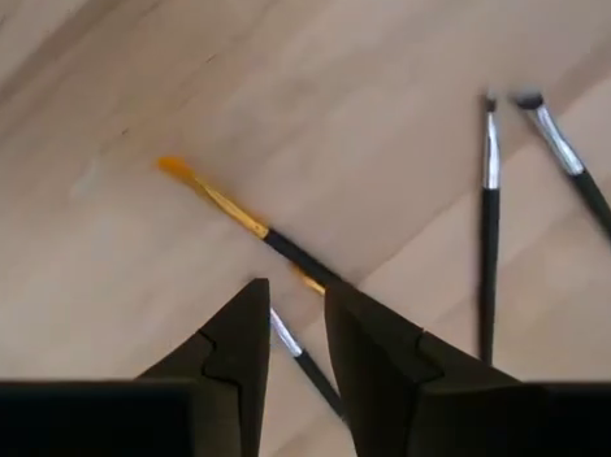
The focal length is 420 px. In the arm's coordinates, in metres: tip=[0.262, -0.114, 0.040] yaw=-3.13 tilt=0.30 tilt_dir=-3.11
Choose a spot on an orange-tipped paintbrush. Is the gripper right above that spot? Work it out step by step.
Orange-tipped paintbrush: at (233, 210)
Where the gripper would land: (249, 237)
Gap right in the image: about -0.006 m
Gap up in the image: about 0.011 m
Image right, in the arm's axes = (cos(yaw), sin(yaw)) = (cos(-3.13), sin(-3.13)) = (-1.000, -0.012)
Image up, in the arm's axes = (-sin(yaw), cos(yaw)) = (0.012, -1.000)
Move = gap right * image right + gap up * image up = -0.006 * (-1.000, -0.012) + 0.011 * (0.012, -1.000) = (0.006, -0.011) m
New position = tip + move = (0.262, -0.114) + (0.006, -0.011) = (0.268, -0.125) m
Length of the move = sqrt(0.006^2 + (-0.011)^2) = 0.013 m
Lined up (within 0.02 m)? 0.013 < 0.02, so yes
